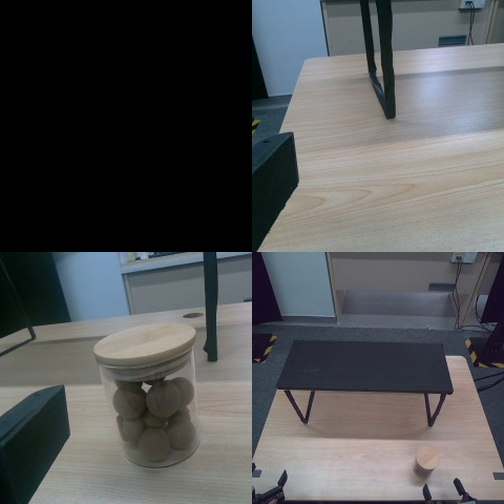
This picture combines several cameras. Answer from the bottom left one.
[request] What's the distance to the balls @ (163, 398) from the camera position?
[reply] I'd estimate 14.8 cm.
[request] At what distance from the camera does the jar @ (152, 410) appear?
[reply] Estimated at 15.1 cm.
[request] From the jar @ (152, 410), how far is the balls @ (163, 398)?
[reply] I get 1.1 cm.
[request] So how far away from us is the surface at (134, 484) in this picture?
[reply] Approximately 15.9 cm.
[request] What is the distance between the camera and the surface at (201, 401)?
[reply] 23.0 cm from the camera.
